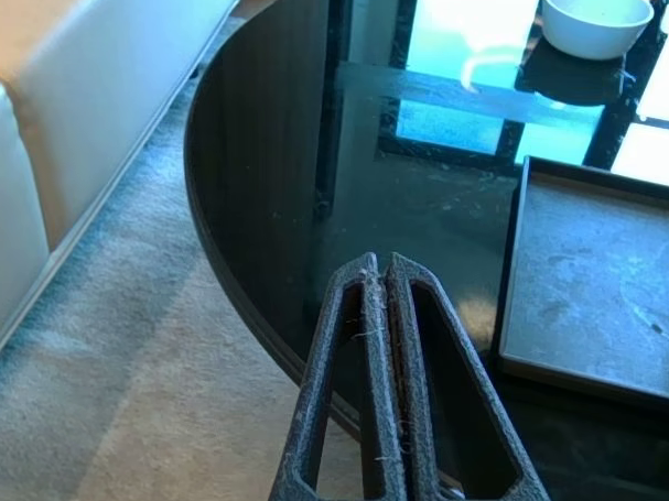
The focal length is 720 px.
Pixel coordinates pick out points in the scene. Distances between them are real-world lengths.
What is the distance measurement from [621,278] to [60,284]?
860 millimetres

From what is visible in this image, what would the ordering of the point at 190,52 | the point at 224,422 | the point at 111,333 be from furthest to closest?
the point at 190,52 > the point at 111,333 > the point at 224,422

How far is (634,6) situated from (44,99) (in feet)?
2.284

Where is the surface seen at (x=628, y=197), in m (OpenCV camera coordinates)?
(0.256, -0.045, 0.637)

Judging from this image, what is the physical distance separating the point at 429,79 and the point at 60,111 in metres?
0.450

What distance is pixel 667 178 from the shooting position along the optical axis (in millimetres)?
681

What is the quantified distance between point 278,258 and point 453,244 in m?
0.142

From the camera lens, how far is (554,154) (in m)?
0.692

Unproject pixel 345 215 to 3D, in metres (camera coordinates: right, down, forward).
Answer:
(0.008, -0.028, 0.597)

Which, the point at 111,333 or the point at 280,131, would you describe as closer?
the point at 280,131

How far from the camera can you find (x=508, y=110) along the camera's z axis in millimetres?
747

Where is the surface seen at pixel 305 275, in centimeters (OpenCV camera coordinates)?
(-2.2, 2.0, 53.7)

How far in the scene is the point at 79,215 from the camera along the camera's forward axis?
1013 millimetres

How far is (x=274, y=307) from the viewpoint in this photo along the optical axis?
0.508 m

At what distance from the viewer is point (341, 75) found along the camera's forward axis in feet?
2.518

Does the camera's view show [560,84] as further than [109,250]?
No

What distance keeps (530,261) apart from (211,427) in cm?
53.9

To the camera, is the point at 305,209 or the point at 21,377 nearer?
the point at 305,209

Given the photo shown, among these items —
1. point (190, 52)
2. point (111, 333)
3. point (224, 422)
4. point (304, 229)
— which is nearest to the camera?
point (304, 229)

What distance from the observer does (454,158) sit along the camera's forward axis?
674mm

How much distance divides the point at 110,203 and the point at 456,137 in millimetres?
761

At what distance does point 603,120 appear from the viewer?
29.50 inches

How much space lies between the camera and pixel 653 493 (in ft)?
1.390
